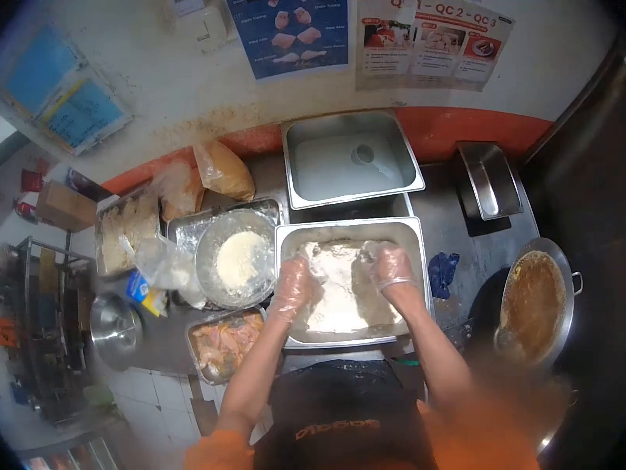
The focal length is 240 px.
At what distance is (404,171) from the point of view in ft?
2.03

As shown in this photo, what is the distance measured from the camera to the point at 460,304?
28.97 inches

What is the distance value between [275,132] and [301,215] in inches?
10.25

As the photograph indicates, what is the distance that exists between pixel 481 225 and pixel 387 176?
0.53 metres

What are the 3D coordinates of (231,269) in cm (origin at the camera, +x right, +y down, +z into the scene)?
(-22.6, 9.5, 63.4)

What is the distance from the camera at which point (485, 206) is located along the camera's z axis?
849 mm

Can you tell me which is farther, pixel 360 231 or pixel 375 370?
pixel 360 231

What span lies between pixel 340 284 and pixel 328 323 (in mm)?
102

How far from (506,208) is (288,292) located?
942 mm

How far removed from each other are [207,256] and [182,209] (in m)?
0.17

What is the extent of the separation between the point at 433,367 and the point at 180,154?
0.80 m

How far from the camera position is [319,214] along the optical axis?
2.382 feet

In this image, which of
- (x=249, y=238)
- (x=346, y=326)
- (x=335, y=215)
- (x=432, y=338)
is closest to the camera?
(x=432, y=338)

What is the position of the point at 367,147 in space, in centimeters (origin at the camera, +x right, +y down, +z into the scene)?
(15.0, -23.9, 62.1)

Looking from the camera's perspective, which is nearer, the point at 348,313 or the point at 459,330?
the point at 348,313

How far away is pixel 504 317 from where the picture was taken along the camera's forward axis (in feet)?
1.69

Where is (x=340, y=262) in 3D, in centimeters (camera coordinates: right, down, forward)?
(7.2, 7.0, 61.9)

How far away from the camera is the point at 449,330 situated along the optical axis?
65.9 centimetres

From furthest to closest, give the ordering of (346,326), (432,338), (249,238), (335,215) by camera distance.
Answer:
(335,215) > (249,238) > (346,326) > (432,338)

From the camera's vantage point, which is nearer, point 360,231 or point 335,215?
point 360,231

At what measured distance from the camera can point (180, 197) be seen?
2.077 feet

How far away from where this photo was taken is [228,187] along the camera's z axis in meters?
0.61

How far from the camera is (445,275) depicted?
73.3cm
